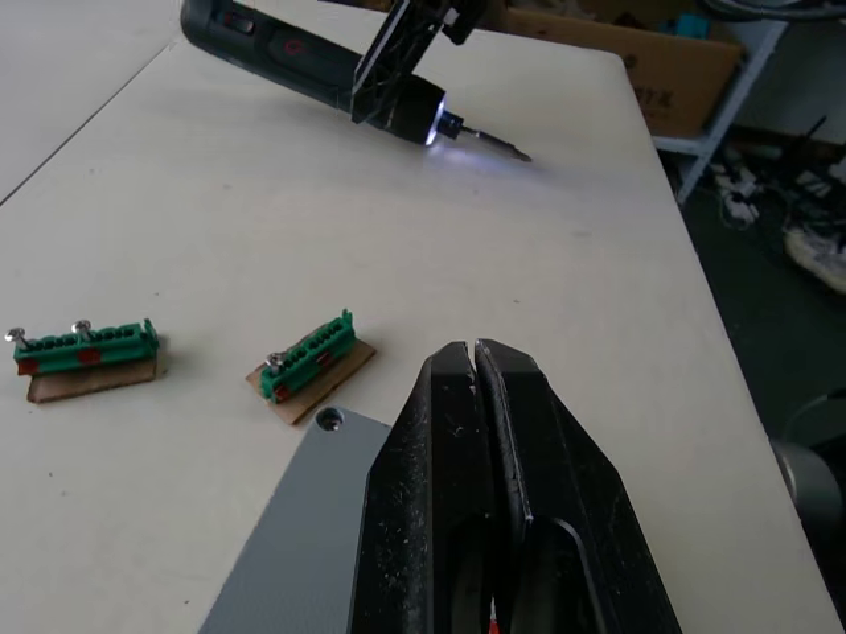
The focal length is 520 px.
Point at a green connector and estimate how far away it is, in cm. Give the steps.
Location: (292, 369)
Opposite edges: (260, 388), (352, 327)
Size in pixels = sqrt((352 - 260)^2 + (388 - 327)^2) = 110 px
Real size ≈ 4.6 cm
Distance = focal length * real size / size in pixels = 520 * 4.6 / 110 = 21.7 cm
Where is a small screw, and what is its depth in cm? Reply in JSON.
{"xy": [16, 336], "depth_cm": 19.0}
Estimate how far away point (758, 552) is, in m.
0.204
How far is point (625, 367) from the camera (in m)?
0.256
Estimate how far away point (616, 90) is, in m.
0.473
